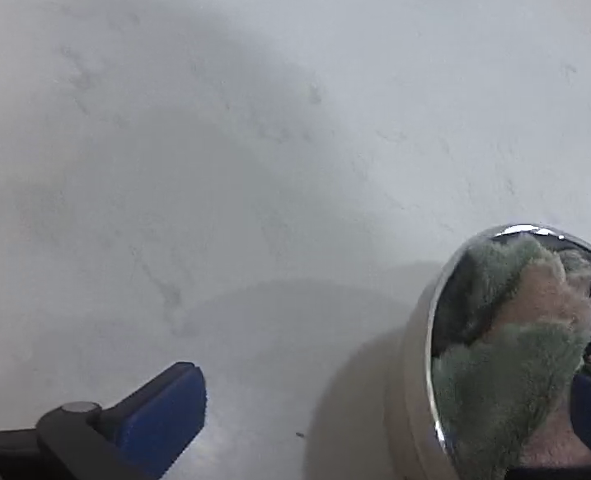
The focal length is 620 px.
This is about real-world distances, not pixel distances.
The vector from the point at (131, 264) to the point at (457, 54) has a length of 239 mm.
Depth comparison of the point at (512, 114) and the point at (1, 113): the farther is the point at (512, 114).
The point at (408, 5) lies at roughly 359 mm from the camera.
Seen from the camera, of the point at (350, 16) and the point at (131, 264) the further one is the point at (350, 16).
